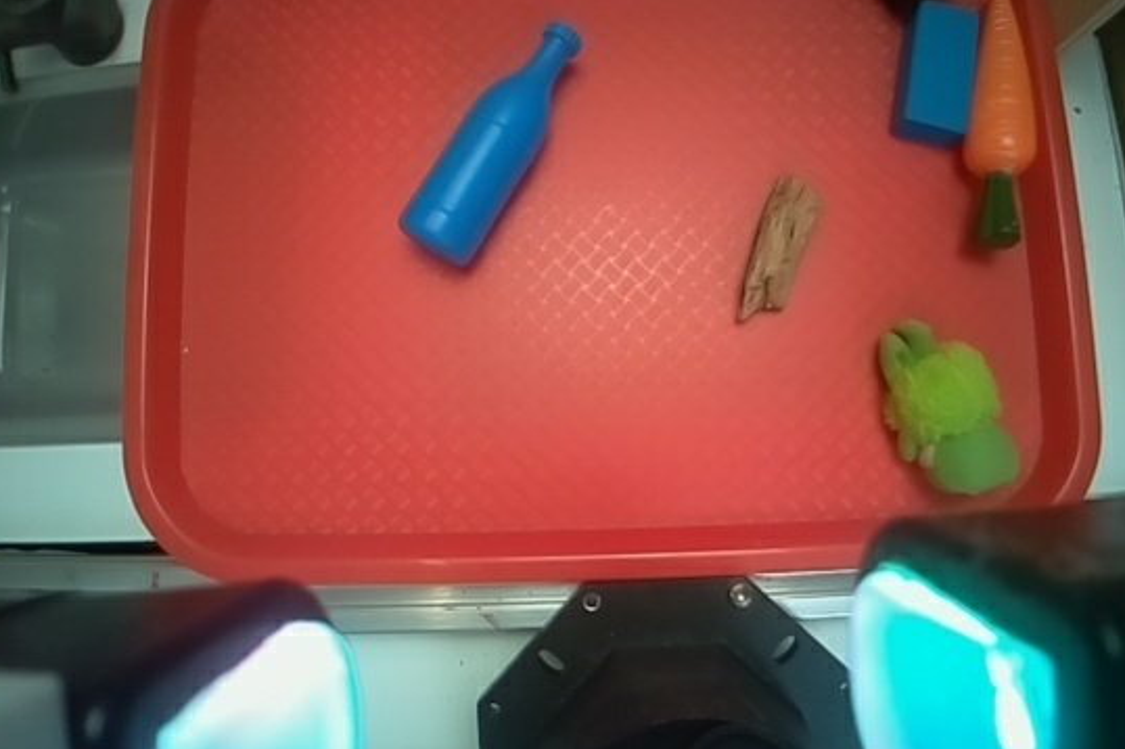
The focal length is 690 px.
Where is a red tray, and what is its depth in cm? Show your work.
Position in the image: (601, 492)
Endpoints: (133, 244), (1078, 228)
Apparent span = √((1078 − 133)² + (244 − 228)²) = 945 px
Real span ≈ 41.5 cm
Depth = focal length × real span ÷ apparent span = 690 × 41.5 ÷ 945 = 30.3 cm
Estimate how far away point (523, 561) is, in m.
0.281
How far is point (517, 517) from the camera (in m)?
0.297
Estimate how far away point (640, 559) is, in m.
0.281
